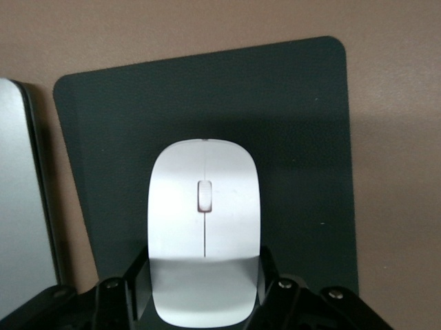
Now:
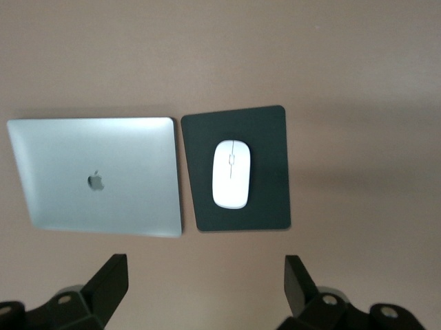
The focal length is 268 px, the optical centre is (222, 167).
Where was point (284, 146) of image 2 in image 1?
[346, 150]
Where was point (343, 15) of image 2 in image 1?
out of view
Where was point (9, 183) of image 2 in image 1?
out of view
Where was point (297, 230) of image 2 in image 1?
out of view
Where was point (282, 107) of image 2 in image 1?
[339, 42]
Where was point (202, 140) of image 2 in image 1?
[117, 145]
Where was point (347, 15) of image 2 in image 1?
out of view
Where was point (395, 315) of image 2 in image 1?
on the gripper
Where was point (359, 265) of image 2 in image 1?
out of view
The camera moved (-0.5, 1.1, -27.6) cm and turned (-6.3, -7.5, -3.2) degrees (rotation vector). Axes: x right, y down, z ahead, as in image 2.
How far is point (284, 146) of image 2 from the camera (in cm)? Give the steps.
Same point in image 1: (346, 150)
Lens distortion: small
Corrected for the turn = (346, 150) rotated by (6.3, 7.5, 3.2) degrees = (395, 126)
Shift in x = 395 - 284 = 111 px
Pixels from centre = 395 - 222 = 173 px
Depth = (focal length × move right - pixels from centre × move ahead) / shift = (268 × (-0.5) - 173 × (-27.6)) / 111 = (-134 - (-4774.8)) / 111 = 4640.8 / 111 = 41.8 cm
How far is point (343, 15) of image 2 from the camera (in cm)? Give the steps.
Same point in image 1: out of view, so can't triangulate
Depth ≈ 35.9 cm
